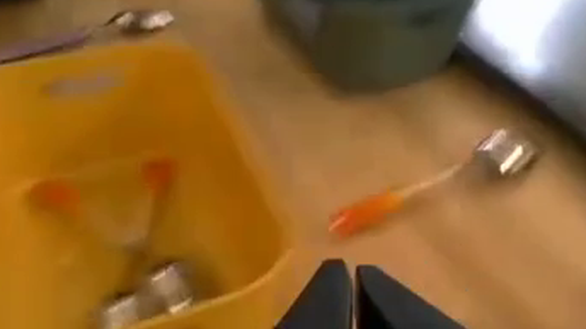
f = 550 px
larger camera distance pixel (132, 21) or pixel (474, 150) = pixel (132, 21)
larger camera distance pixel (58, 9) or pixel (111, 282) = pixel (58, 9)
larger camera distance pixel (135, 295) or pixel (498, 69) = pixel (498, 69)
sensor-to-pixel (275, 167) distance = 15 inches
